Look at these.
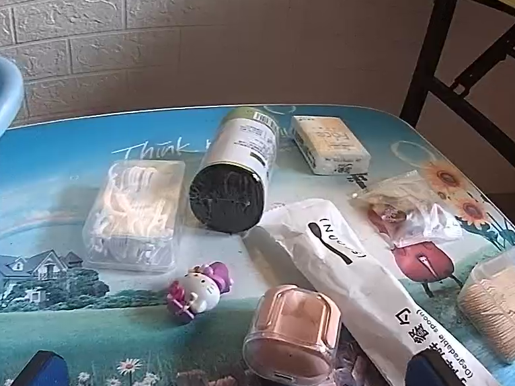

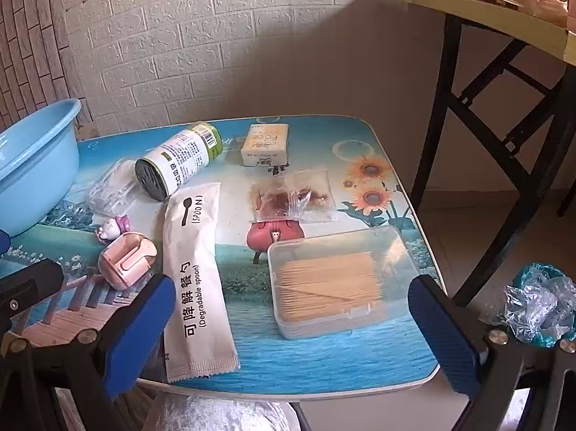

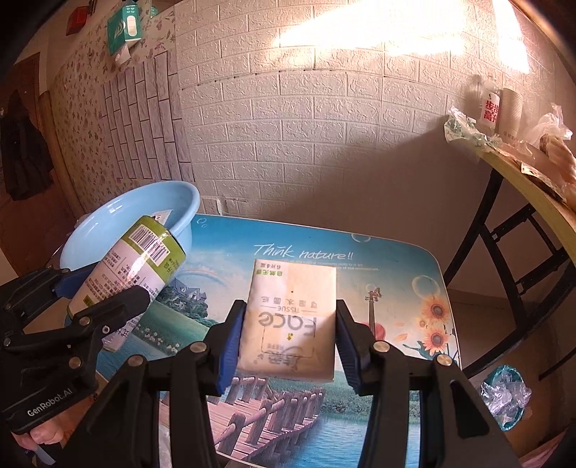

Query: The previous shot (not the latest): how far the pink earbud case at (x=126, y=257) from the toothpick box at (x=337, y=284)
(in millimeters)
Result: About 152 millimeters
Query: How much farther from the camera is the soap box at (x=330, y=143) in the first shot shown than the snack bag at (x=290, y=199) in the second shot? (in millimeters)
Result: 62 millimeters
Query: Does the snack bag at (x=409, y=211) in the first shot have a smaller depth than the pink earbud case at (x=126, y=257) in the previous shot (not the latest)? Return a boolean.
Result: False
